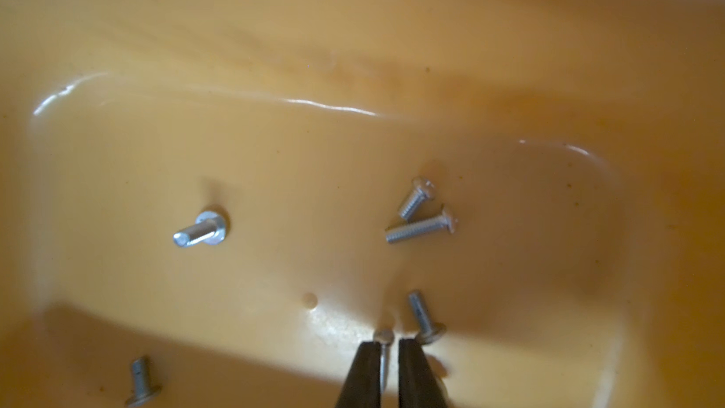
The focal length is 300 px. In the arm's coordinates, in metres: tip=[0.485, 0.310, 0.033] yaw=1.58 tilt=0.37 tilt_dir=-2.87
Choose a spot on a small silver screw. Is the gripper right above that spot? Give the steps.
Small silver screw: pixel (404, 231)
Going straight down, the gripper lands at: (389, 341)
Error right in the image ≈ 0.005 m
Error up in the image ≈ 0.040 m
Image right, in the arm's axes = (cos(yaw), sin(yaw)) = (cos(1.58), sin(1.58)) = (-0.009, 1.000)
Image up, in the arm's axes = (-sin(yaw), cos(yaw)) = (-1.000, -0.009)
Move = error right × image right + error up × image up = 0.005 × (-0.009, 1.000) + 0.040 × (-1.000, -0.009) = (-0.040, 0.005) m
Goal = tip + move = (0.485, 0.310) + (-0.040, 0.005) = (0.445, 0.315) m
Length of the move = √((-0.040)² + 0.005²) = 0.040 m
Lined up (within 0.02 m)? 0.040 ≥ 0.02, so no
